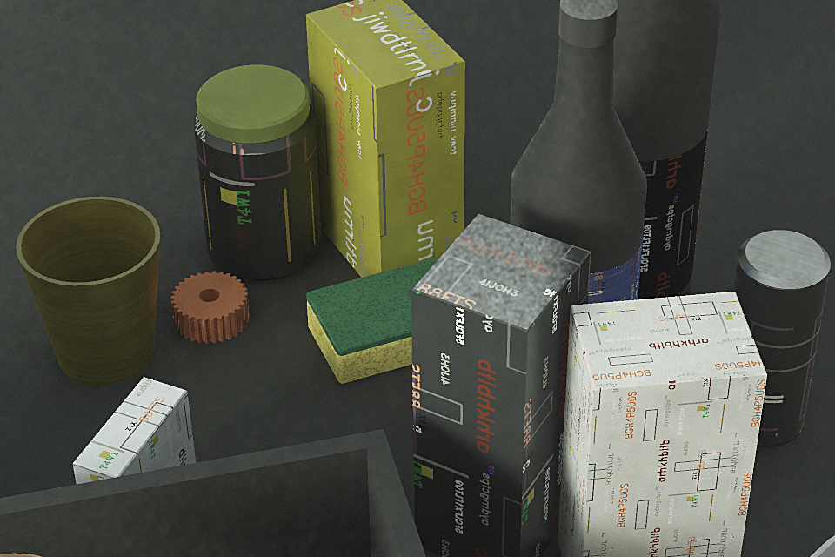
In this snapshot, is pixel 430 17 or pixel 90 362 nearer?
pixel 90 362

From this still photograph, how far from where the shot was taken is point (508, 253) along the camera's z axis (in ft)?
3.24

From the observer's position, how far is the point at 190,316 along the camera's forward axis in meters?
1.22

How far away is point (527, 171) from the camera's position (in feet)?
3.39

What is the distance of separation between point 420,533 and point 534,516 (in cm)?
7.3

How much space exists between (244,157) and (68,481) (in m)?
0.23

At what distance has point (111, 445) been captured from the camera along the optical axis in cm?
104.8

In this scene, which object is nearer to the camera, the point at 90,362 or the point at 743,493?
the point at 743,493

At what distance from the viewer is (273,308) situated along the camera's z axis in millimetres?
1256

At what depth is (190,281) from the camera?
1.25 meters

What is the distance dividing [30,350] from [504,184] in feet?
1.19

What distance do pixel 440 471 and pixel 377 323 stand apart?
18.0cm

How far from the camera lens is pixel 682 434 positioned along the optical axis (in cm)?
95.5

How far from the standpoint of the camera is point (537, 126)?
1.42 meters

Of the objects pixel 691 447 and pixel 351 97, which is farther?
pixel 351 97

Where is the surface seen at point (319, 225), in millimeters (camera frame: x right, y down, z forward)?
(-67, -36, 1284)

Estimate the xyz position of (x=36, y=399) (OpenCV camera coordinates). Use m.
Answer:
(-0.242, 0.076, 1.191)
